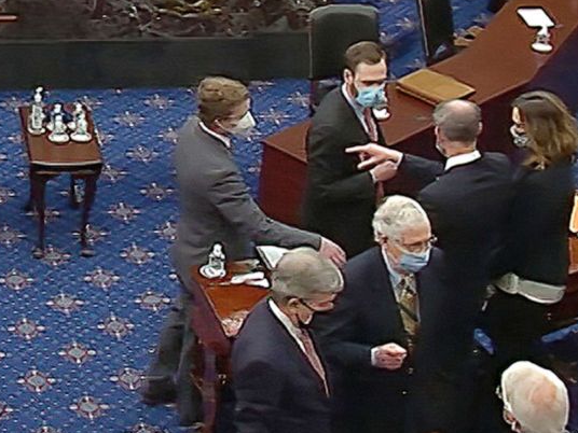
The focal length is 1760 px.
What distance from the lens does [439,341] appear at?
632 centimetres

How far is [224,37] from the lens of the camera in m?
10.2

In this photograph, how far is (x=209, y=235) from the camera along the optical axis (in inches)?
266

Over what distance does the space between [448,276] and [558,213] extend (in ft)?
1.65

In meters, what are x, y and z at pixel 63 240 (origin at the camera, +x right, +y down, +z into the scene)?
(-1.10, 0.12, 8.62)

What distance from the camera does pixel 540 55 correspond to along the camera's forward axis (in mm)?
9053

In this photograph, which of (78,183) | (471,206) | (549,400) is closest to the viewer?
(549,400)

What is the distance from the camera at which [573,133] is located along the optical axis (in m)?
6.42

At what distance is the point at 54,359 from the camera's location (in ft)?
25.3

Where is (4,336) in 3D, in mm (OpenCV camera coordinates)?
(-1251, 530, 7838)

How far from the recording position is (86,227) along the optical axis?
28.1ft

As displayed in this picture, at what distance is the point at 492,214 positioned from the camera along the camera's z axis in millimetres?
6329

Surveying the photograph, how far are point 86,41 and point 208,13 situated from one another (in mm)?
711

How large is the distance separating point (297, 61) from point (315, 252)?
191 inches

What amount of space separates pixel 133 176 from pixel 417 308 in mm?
3320

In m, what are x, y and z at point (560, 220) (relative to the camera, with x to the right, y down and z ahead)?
(1.01, 0.01, 6.49)

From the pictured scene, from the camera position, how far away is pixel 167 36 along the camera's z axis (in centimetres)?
1012

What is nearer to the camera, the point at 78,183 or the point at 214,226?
the point at 214,226

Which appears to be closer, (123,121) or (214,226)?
(214,226)

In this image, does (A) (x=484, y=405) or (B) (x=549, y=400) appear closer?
(B) (x=549, y=400)

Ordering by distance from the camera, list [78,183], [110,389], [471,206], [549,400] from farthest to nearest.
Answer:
[78,183], [110,389], [471,206], [549,400]

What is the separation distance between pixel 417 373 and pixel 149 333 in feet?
6.57

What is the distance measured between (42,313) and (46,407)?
2.41 ft
